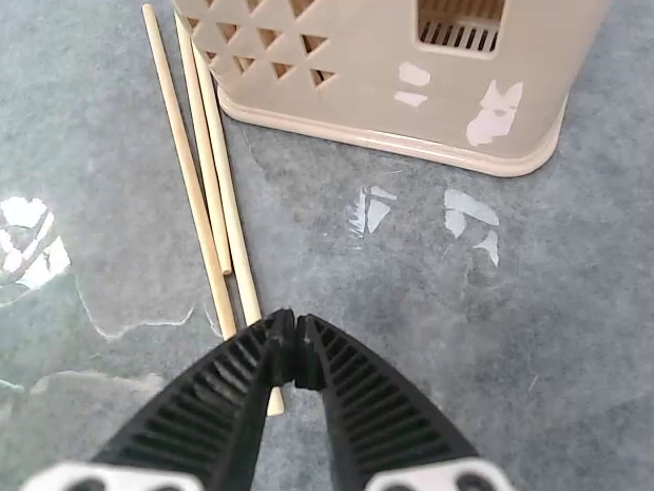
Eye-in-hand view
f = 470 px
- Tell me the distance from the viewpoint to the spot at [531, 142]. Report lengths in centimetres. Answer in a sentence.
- The spot at [531, 142] has a depth from the camera of 17.1cm.
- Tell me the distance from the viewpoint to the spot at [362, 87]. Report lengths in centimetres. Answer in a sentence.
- The spot at [362, 87] has a depth from the camera of 17.0cm.
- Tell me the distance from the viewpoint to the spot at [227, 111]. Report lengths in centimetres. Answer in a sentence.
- The spot at [227, 111] has a depth from the camera of 21.5cm.
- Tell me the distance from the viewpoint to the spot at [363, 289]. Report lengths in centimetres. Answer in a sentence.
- The spot at [363, 289] has a depth from the camera of 17.7cm.
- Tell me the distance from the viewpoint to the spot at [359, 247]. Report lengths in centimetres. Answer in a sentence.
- The spot at [359, 247] has a depth from the camera of 18.4cm.
